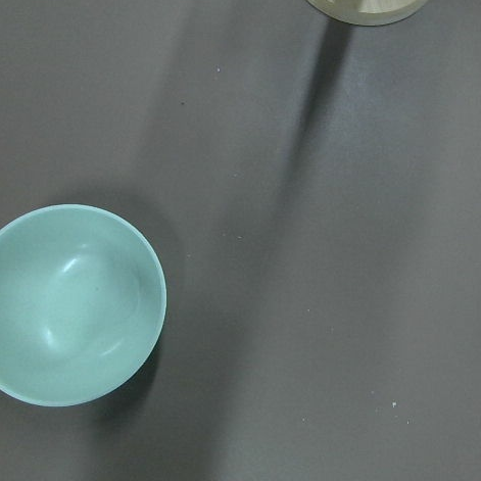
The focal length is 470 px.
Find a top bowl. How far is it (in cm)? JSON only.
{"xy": [66, 284], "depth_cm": 36.9}
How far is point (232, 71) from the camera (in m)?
0.416
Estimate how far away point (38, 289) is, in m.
0.360
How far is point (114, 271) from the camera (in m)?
0.374
